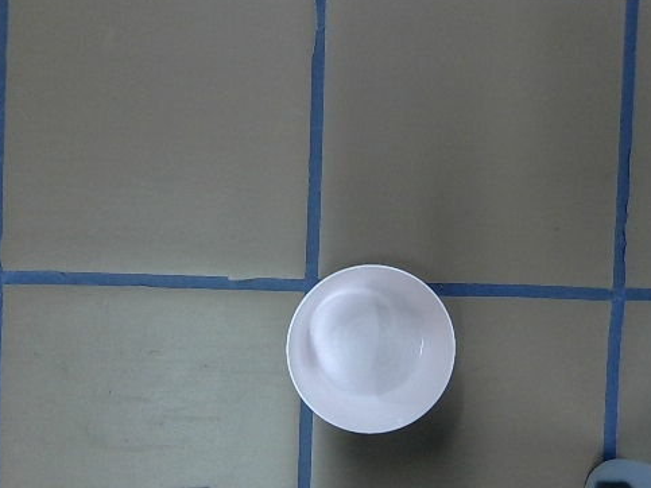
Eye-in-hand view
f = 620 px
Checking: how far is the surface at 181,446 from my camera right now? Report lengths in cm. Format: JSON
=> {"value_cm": 48.1}
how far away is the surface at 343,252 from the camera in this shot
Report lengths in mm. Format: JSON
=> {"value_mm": 484}
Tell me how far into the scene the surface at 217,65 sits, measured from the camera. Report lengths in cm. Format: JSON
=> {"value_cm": 49.0}
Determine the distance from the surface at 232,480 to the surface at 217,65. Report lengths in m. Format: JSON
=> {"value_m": 0.320}
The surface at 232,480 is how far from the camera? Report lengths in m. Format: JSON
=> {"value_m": 0.479}
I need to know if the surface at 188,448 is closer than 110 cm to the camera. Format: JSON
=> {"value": true}
